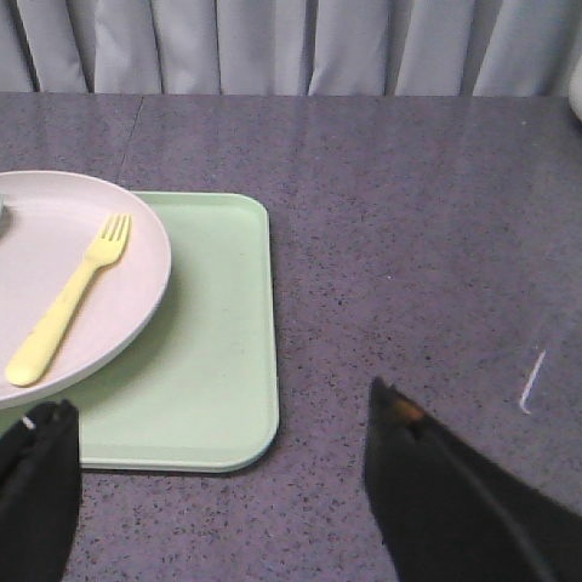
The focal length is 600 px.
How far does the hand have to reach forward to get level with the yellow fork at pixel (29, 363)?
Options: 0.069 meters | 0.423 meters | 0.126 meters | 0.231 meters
0.231 meters
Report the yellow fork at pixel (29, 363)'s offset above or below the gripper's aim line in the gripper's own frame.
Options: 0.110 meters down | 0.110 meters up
0.110 meters down
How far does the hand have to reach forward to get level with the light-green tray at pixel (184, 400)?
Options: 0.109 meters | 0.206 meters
0.206 meters
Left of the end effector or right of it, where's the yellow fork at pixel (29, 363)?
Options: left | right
left
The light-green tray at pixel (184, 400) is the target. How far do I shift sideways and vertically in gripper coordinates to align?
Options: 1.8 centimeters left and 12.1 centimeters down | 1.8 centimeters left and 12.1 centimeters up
1.8 centimeters left and 12.1 centimeters down
